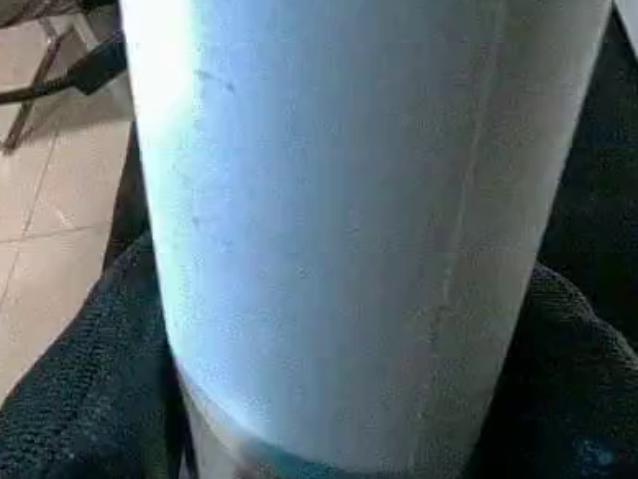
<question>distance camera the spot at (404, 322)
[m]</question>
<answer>0.059m</answer>
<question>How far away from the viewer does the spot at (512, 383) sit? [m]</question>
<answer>0.079m</answer>
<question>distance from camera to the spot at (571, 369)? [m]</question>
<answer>0.075m</answer>
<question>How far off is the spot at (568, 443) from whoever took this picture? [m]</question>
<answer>0.071m</answer>
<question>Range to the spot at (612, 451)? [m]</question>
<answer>0.067m</answer>
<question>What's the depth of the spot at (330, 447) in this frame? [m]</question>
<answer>0.068m</answer>
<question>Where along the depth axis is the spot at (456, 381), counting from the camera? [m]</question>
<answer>0.068m</answer>
